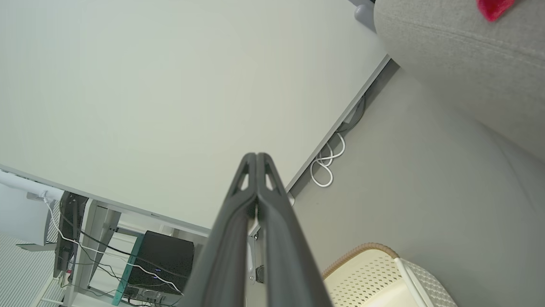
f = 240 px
Depth-wise, the surface at (469, 210) or the seat seen at (471, 59): which comes first? the seat seen at (471, 59)
The surface at (192, 135) is how far from the camera (centimeters)? 75.6 cm
The surface at (482, 102) or the surface at (84, 157), which one's closer? the surface at (482, 102)
Distance of the surface at (301, 21) from the lens (centimeters)? 61.9 cm
